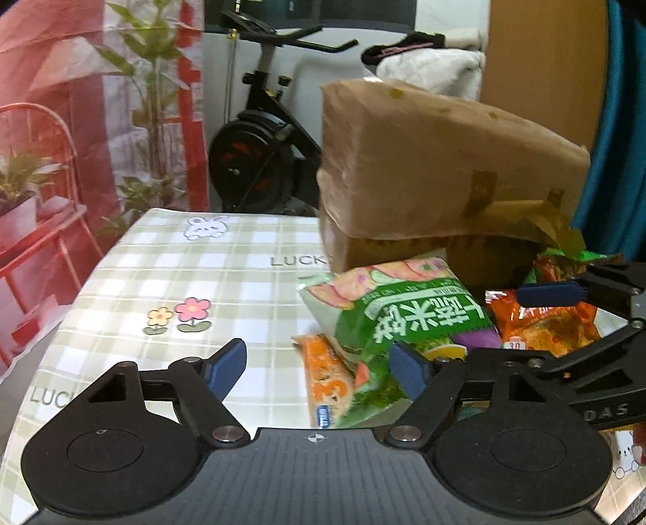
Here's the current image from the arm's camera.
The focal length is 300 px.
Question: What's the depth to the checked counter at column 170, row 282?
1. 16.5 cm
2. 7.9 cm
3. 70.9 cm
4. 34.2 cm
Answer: 4. 34.2 cm

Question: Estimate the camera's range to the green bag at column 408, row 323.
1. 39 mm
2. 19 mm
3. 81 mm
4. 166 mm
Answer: 4. 166 mm

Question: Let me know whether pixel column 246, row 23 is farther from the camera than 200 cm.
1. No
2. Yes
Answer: 1. No

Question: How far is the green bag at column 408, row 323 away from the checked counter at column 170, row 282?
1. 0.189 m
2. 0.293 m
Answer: 2. 0.293 m

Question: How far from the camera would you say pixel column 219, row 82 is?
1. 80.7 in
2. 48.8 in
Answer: 2. 48.8 in

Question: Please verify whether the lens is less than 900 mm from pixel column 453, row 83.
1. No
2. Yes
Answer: 2. Yes

